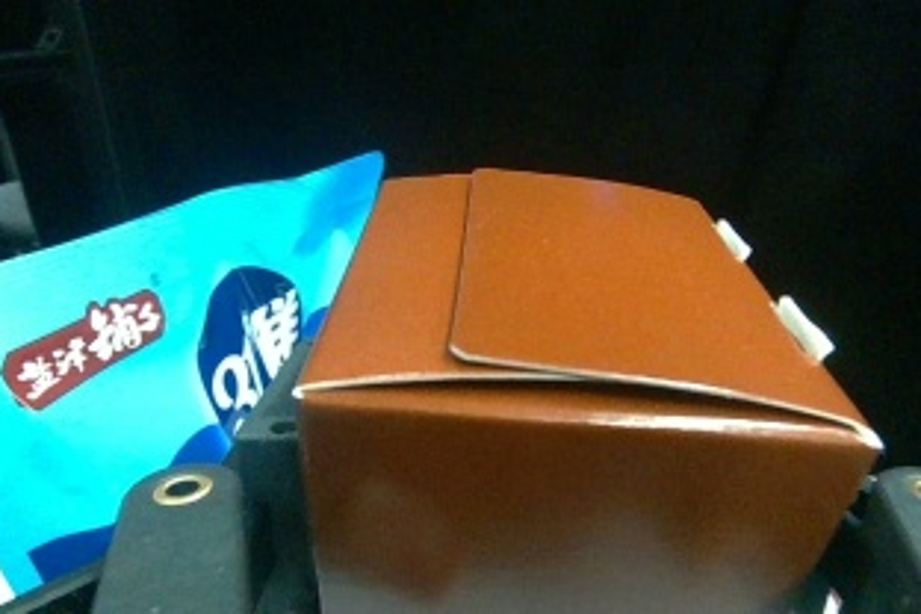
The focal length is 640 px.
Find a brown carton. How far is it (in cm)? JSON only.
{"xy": [574, 444], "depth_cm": 6.2}
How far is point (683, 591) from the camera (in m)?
0.074
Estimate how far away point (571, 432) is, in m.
0.062
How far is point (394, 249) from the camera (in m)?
0.089
